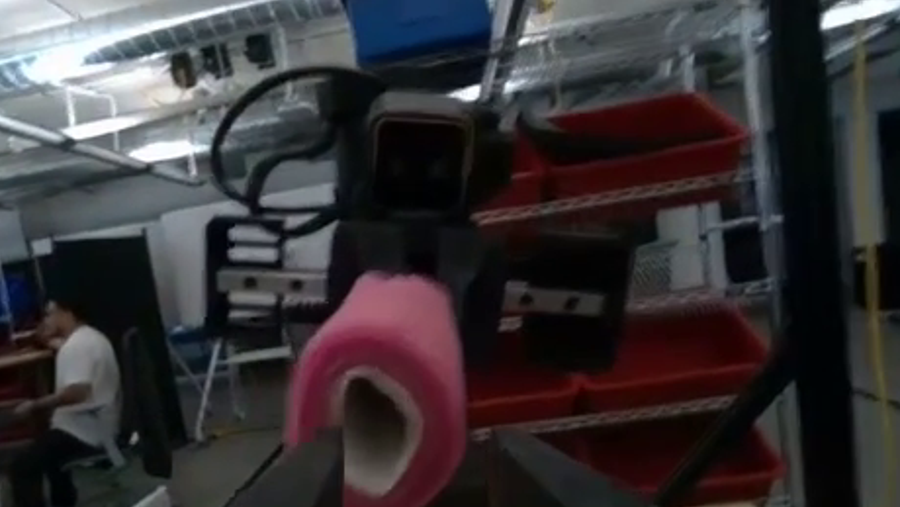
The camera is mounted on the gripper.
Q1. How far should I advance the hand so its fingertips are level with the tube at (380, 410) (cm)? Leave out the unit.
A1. 2.3

